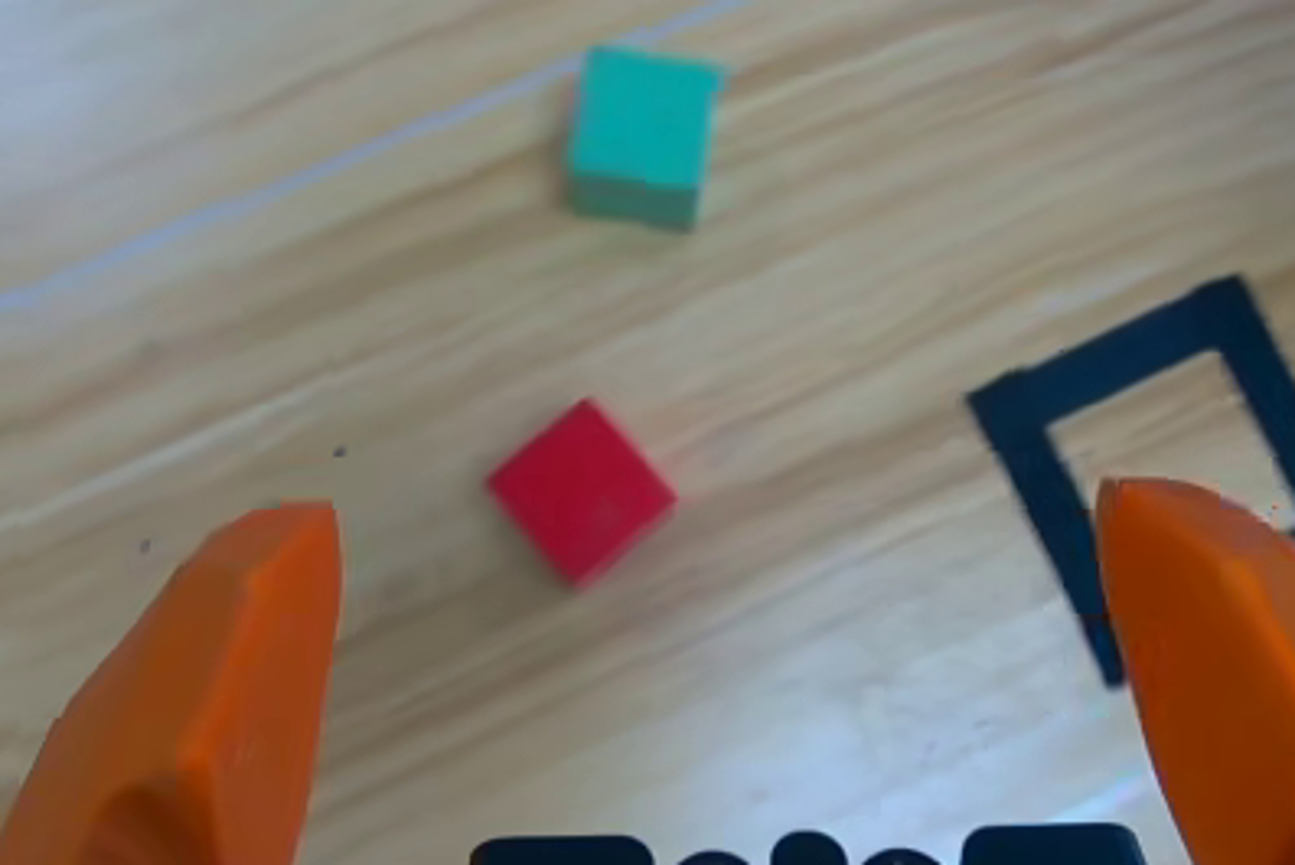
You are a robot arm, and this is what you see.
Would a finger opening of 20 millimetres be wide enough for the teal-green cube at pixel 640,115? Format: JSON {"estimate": false}
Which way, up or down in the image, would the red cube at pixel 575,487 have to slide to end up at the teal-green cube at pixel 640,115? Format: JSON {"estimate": "up"}
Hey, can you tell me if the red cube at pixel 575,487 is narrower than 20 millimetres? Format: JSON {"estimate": false}
